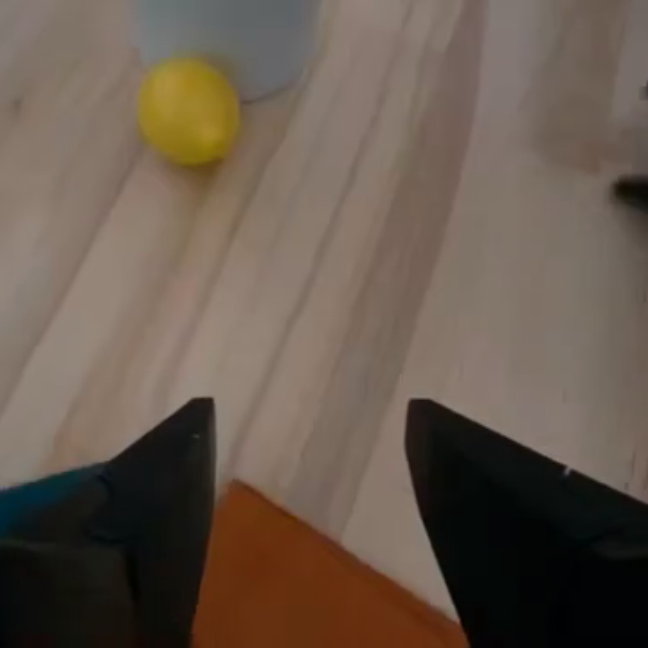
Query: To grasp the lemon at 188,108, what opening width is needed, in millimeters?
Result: Something like 44 millimeters.
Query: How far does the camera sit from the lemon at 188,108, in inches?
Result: Maybe 9.8 inches.
